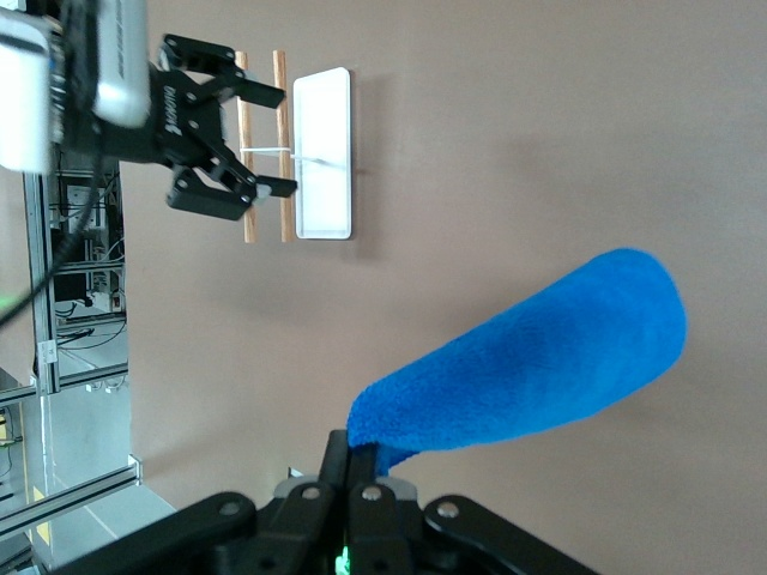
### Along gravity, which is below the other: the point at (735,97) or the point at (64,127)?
the point at (735,97)

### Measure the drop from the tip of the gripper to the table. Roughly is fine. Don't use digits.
forty-one centimetres

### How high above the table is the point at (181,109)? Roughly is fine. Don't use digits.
thirty-two centimetres

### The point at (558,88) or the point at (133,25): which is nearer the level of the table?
the point at (558,88)

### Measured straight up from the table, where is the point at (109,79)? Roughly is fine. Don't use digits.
thirty-eight centimetres

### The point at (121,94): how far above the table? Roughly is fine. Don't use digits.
thirty-eight centimetres

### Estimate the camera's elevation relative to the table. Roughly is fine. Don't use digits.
fifty-three centimetres

